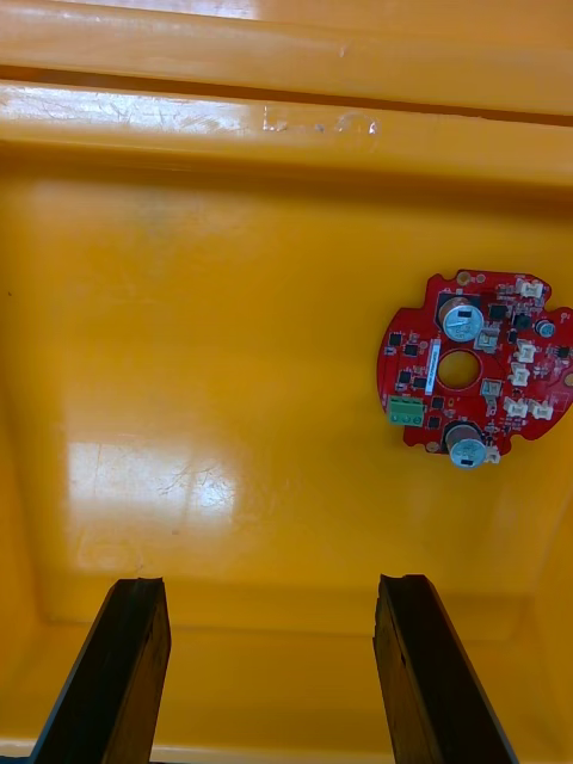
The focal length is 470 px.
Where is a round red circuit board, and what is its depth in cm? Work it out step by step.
Position in the image: (472, 364)
Edge pixels: (475, 272), (475, 432)
Span in pixels = 432 - 272 = 160 px
Real span ≈ 7.7 cm
Distance from the camera = focal length * real span / span in pixels = 470 * 7.7 / 160 = 22.6 cm
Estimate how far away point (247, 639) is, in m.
0.291
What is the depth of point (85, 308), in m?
0.214
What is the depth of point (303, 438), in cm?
24.0
